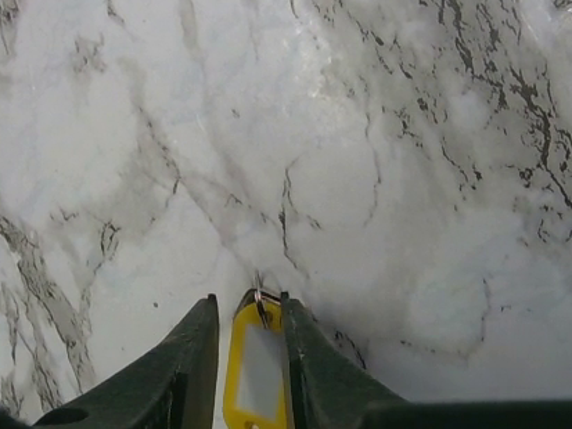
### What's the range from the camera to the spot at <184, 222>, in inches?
About 6.8 in.

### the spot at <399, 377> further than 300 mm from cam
No

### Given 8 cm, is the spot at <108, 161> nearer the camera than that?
No

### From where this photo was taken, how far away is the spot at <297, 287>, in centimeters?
Somewhere near 15.8 cm.

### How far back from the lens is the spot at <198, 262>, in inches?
Around 6.8 in.

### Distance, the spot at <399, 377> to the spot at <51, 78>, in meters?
approx 0.152 m

